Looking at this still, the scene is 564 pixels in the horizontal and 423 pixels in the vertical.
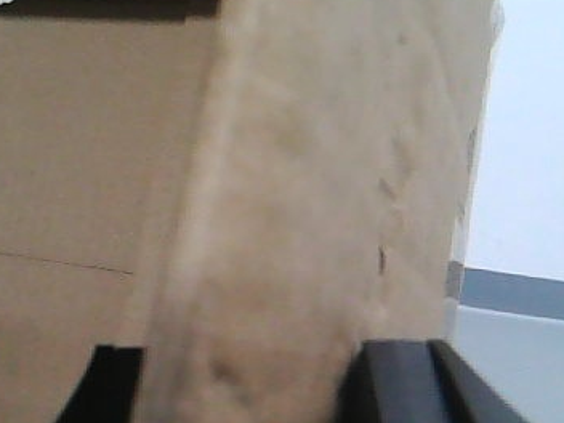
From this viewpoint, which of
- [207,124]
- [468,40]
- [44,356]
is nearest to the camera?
[207,124]

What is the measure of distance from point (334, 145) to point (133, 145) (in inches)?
11.08

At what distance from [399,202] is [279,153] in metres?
0.060

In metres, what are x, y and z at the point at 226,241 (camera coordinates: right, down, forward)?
(-0.005, 0.003, 0.075)

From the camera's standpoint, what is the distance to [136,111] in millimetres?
374

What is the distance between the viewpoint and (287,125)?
0.280ft

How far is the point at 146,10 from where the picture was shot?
1.254 ft

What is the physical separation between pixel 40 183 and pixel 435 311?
24.1 cm

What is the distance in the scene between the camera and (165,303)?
7.2 centimetres

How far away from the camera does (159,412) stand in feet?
0.230

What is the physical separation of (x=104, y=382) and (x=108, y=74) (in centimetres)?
30.4

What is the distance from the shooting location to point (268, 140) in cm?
8.2

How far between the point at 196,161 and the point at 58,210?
31.2 centimetres

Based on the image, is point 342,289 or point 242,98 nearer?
point 242,98

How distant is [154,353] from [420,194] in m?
0.095

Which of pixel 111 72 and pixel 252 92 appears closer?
pixel 252 92

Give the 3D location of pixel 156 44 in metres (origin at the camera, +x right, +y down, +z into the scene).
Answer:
(-0.060, -0.080, 0.377)

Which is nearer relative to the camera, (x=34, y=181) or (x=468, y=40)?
(x=468, y=40)

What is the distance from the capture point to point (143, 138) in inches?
14.52

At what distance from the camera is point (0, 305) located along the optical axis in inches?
14.69

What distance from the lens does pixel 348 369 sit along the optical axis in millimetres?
107

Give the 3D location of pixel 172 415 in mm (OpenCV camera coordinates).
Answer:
(-10, 18, 70)

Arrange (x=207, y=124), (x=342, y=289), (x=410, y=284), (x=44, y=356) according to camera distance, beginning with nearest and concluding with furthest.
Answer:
(x=207, y=124)
(x=342, y=289)
(x=410, y=284)
(x=44, y=356)
